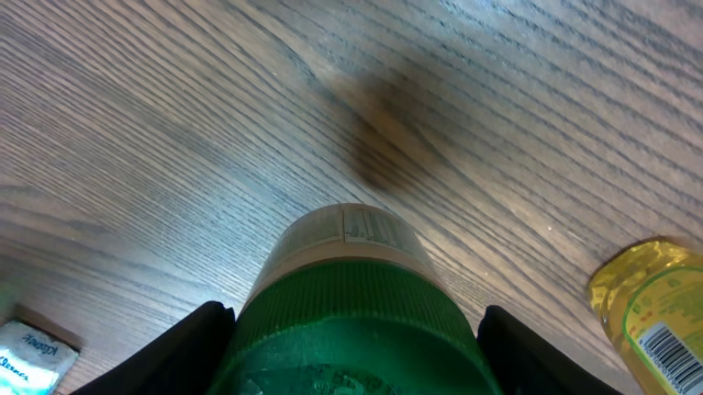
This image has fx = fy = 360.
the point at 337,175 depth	7.6 in.
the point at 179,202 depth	8.3 in.
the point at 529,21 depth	6.0 in.
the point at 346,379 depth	2.7 in.
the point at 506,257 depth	8.1 in.
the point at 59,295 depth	9.9 in.
